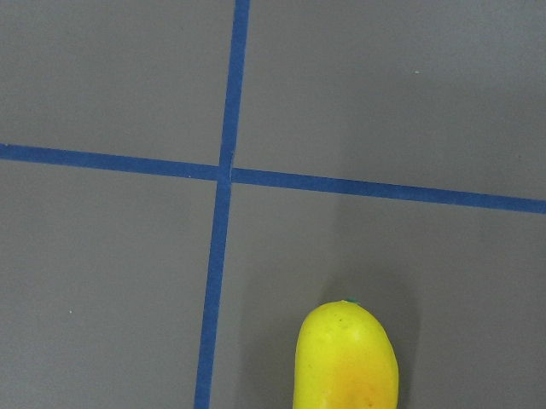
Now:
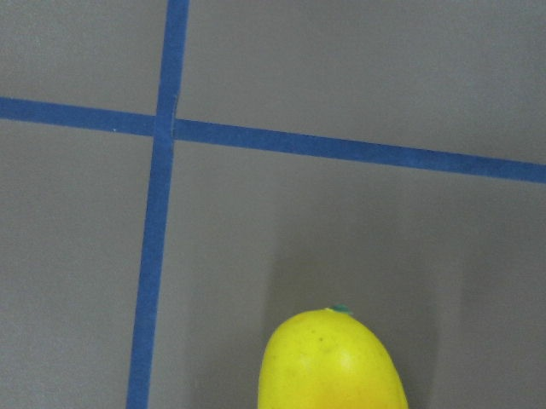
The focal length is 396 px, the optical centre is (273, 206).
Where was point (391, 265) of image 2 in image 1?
[386, 269]
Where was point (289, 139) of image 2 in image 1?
[313, 180]
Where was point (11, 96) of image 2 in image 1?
[116, 154]
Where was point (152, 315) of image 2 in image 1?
[217, 307]
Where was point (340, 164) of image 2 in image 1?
[350, 197]
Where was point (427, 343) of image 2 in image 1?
[413, 325]
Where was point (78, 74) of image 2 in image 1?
[163, 137]
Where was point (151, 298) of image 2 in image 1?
[217, 295]
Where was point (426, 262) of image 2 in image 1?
[411, 267]
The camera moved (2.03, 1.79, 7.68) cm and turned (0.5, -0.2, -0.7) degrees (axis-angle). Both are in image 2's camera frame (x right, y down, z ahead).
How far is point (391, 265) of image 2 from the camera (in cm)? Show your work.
Match in image 1: (386, 269)
Lens distortion: small
Without the rotation = (386, 269) rotated by (-0.5, 0.2, 0.7) degrees = (387, 274)
Shift in y = 274 − 265 = 9 px, too small to triangulate
Estimated depth ≈ 19.5 cm
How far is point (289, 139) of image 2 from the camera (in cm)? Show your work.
Match in image 1: (313, 180)
Lens distortion: small
Without the rotation = (313, 180) rotated by (-0.5, 0.2, 0.7) degrees = (315, 184)
Shift in y = 184 − 139 = 45 px
Pixels from centre = 184 − 206 = -22 px
Depth = (focal length × move down − pixels from centre × move ahead) ÷ shift = (396 × 1.79 − (-22) × 7.68) ÷ 45 = (708.84 − (-168.96)) ÷ 45 = 877.8 ÷ 45 = 19.5 cm
